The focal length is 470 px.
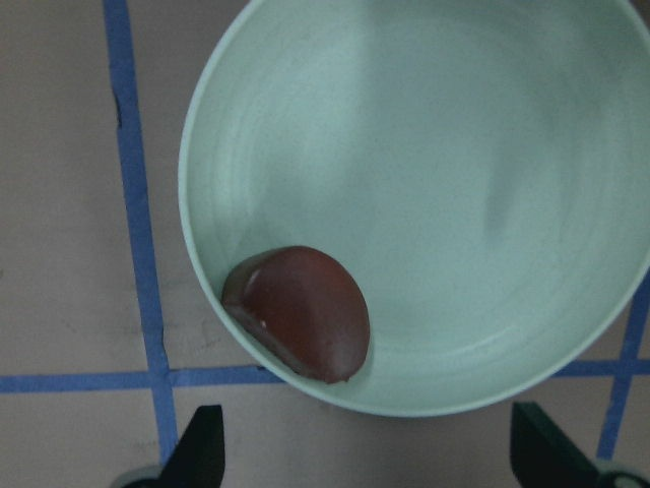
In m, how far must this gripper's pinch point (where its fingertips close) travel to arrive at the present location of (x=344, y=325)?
0.04

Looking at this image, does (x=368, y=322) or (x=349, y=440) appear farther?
(x=349, y=440)

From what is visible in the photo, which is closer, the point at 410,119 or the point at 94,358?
the point at 410,119

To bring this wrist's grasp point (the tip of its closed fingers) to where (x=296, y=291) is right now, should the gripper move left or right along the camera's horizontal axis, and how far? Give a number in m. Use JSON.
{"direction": "left", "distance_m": 0.025}

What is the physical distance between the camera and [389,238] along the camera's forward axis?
214mm

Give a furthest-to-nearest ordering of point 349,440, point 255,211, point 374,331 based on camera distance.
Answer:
point 349,440 → point 374,331 → point 255,211

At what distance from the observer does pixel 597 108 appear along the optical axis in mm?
193

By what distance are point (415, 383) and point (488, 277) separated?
62mm

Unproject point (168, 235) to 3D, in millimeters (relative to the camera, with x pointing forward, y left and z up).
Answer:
(212, 73, 4)

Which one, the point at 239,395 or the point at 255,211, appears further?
the point at 239,395

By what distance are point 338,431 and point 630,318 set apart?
0.525ft

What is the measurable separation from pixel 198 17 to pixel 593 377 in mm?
256

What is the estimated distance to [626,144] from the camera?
0.19 m

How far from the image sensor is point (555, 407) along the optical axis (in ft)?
0.82

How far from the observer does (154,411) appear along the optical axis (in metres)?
0.24

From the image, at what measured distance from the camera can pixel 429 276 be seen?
0.22 meters

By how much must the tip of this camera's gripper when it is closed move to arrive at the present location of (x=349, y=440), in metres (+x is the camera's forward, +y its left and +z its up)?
(0.091, 0.001, -0.047)

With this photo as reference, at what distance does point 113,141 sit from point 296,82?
0.08m

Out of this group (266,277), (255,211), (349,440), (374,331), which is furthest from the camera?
(349,440)

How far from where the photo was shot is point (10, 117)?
193 mm

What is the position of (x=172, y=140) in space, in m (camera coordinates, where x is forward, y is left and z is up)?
(0.199, 0.067, 0.043)

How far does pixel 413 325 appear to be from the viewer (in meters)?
0.23

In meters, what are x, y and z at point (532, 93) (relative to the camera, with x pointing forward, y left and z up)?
(0.196, -0.085, 0.063)

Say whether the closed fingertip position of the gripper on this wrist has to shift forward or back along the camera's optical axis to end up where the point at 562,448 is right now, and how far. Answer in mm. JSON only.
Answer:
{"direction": "back", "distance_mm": 44}

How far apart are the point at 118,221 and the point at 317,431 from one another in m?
0.14

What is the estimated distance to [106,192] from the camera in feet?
0.67

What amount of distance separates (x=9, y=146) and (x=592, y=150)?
0.810ft
